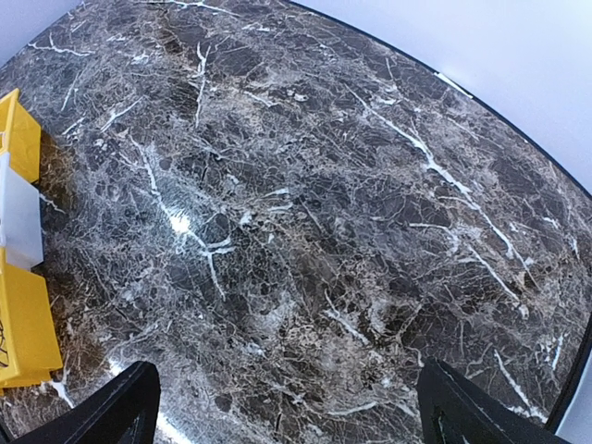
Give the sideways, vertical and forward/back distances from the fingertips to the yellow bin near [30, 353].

Left 9.0 inches, down 4.1 inches, forward 2.6 inches

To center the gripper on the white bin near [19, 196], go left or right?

Left

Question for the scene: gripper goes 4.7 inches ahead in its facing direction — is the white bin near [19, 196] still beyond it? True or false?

True

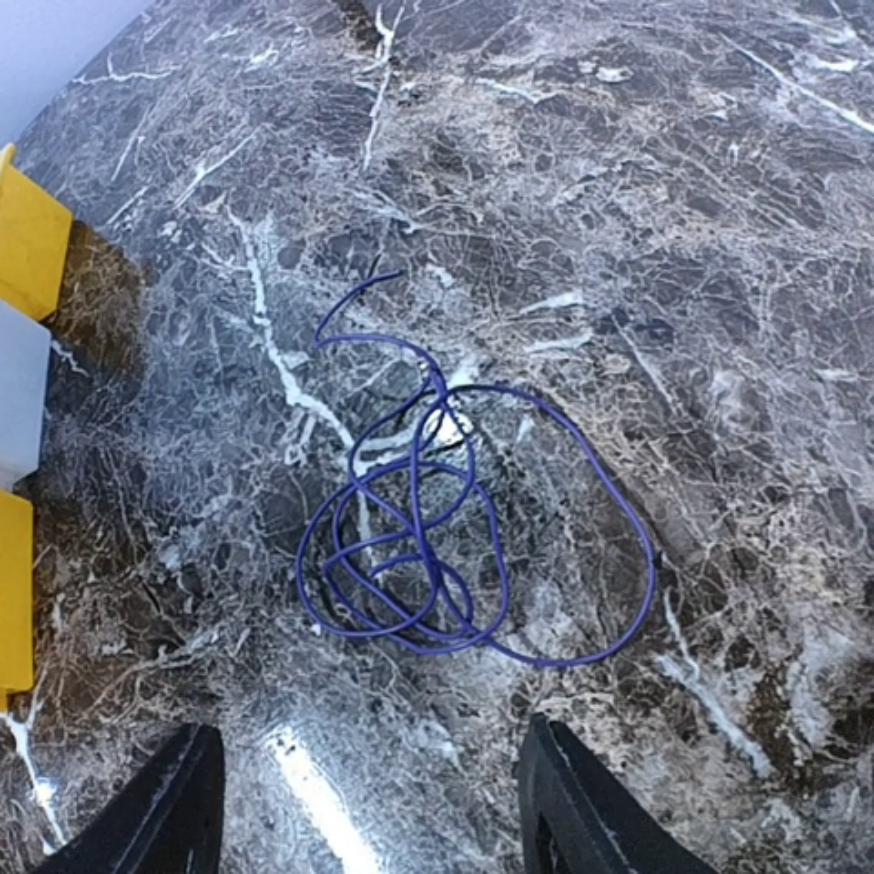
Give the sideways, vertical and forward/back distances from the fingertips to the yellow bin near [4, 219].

Left 9.4 inches, up 2.7 inches, forward 12.1 inches

